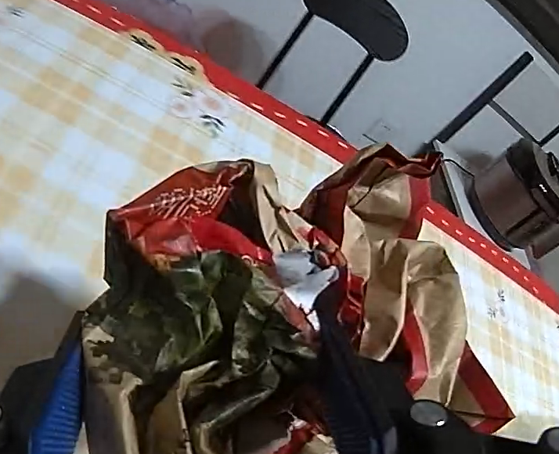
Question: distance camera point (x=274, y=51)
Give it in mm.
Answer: About 1284 millimeters

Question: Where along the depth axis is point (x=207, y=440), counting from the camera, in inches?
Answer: About 3.7 inches

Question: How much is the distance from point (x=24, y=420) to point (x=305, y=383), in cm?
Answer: About 6.1 centimeters

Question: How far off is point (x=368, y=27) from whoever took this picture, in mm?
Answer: About 923 millimeters

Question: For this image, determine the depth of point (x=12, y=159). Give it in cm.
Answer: About 28.9 centimeters

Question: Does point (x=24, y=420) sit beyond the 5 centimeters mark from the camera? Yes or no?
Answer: Yes

